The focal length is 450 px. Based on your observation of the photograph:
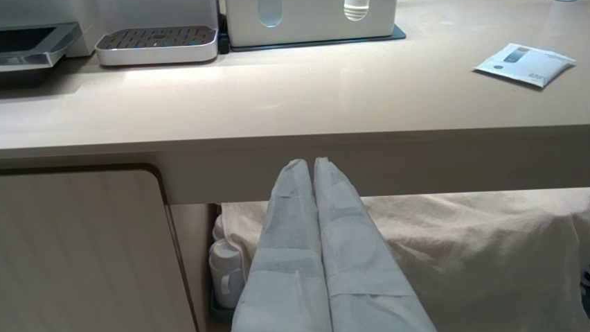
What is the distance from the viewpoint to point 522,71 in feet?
2.180

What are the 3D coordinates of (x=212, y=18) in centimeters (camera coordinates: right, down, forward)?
(-13.7, -24.3, 75.8)

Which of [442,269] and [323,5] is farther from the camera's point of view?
[442,269]

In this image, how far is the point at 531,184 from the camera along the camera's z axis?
607mm

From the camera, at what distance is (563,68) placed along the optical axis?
0.678m

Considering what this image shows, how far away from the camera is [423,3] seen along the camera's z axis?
0.962m

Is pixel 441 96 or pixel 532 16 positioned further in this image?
pixel 532 16

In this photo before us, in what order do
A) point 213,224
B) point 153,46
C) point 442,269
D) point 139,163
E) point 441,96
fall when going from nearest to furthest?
point 139,163 < point 441,96 < point 153,46 < point 442,269 < point 213,224

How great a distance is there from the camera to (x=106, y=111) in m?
0.593

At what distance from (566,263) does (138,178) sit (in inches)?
30.35

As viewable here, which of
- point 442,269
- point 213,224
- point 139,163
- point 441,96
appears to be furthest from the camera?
point 213,224

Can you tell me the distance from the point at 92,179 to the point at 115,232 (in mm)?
92

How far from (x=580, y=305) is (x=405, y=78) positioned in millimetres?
583

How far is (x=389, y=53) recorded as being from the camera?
74.1cm

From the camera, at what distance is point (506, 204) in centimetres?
87.6

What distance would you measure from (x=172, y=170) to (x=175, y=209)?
0.285ft

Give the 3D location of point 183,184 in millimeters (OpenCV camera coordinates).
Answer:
(-144, 23, 574)

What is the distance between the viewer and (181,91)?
64.0 centimetres

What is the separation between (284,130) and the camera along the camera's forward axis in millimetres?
547

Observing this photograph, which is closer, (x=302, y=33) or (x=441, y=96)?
(x=441, y=96)

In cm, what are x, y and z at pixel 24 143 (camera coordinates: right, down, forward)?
(-32.9, -2.7, 53.1)

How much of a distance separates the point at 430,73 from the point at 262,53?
0.871 ft

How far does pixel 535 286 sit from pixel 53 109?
2.865 ft
